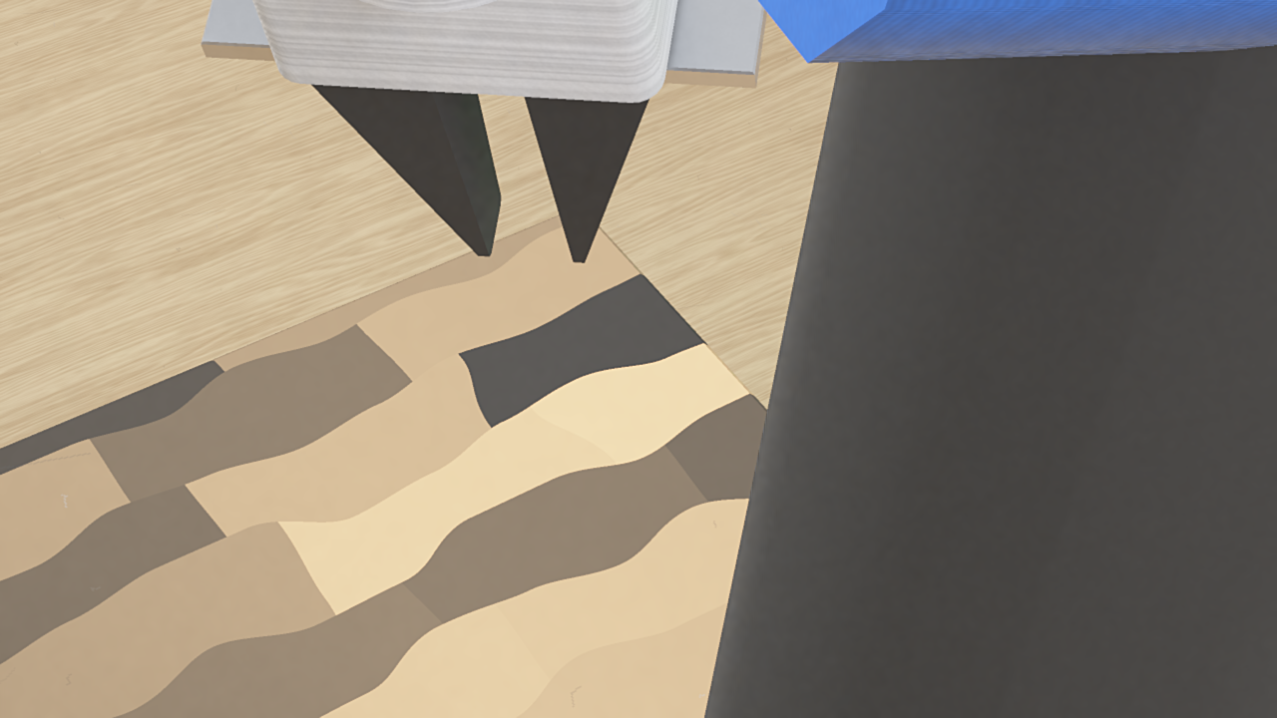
(1) Going by depth from the camera, is the spot at pixel [15, 381] the nearer one relative to the spot at pixel [594, 184]?
Solution: no
(2) How far off is the spot at pixel [1002, 656] from whoever took this picture? Measure in cm.
Solution: about 26.5cm
(3) What's the depth to the spot at pixel [472, 151]? Measure in cm.
Solution: about 68.3cm
(4) The spot at pixel [878, 279] to the spot at pixel [775, 684], how far? Measure in cm.
Solution: about 6.3cm
(5) In the actual world, the spot at pixel [795, 628] is how far from the spot at pixel [1002, 656]? Measure in cm.
Solution: about 3.2cm
(6) Give the 3D distance separating the spot at pixel [15, 381] and the spot at pixel [594, 184]. Measure in cm.
Solution: about 120.9cm
